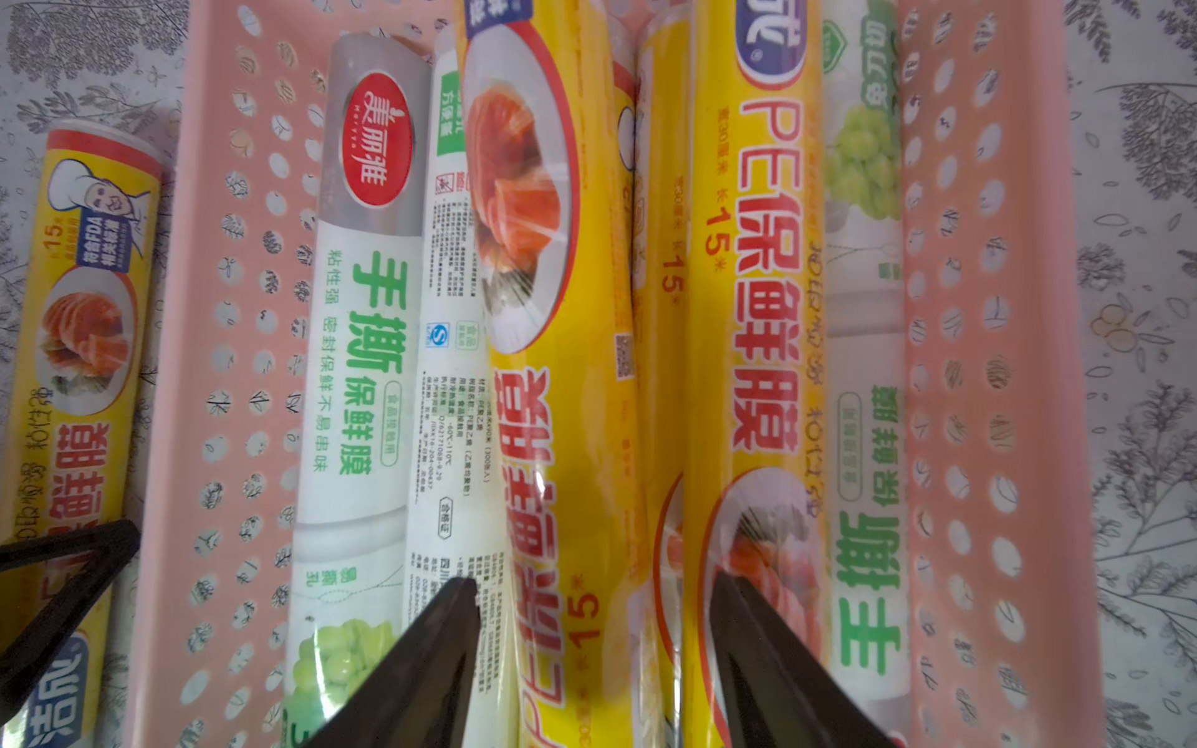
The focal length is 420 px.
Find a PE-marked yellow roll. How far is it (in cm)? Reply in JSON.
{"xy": [754, 320], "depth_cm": 11.4}
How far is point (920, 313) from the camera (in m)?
0.134
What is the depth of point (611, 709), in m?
0.110
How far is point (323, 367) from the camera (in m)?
0.162
